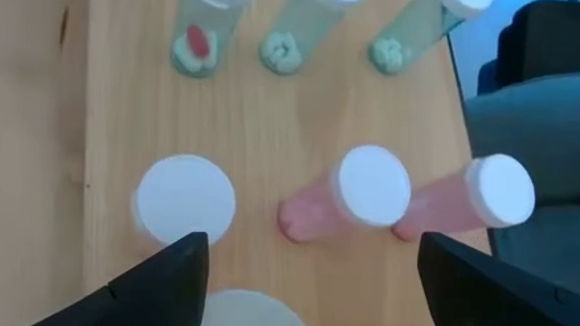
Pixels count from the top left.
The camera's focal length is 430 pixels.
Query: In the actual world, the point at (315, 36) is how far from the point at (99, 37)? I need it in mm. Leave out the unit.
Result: 93
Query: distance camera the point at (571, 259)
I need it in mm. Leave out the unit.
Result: 578
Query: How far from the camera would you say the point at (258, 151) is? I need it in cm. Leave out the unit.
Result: 19.6
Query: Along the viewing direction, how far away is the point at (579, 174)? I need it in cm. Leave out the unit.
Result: 60.2
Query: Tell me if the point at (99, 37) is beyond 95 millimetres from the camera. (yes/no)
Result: Yes
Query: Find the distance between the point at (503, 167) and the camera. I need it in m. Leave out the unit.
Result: 0.161
